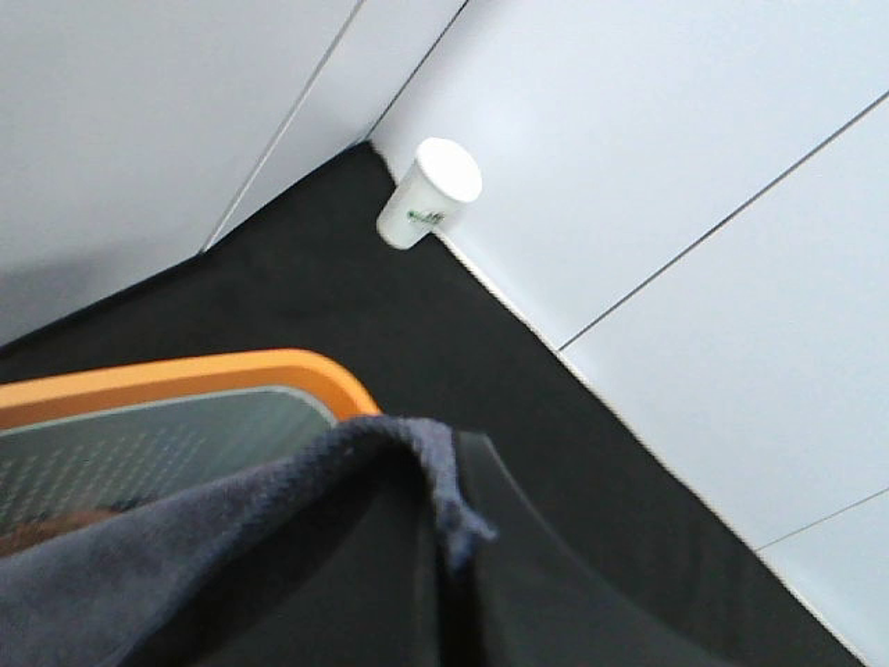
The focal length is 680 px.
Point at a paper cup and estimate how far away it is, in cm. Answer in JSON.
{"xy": [442, 179], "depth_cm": 79.4}
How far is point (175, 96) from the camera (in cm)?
37.2
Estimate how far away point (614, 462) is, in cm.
88.3
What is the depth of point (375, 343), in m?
0.726
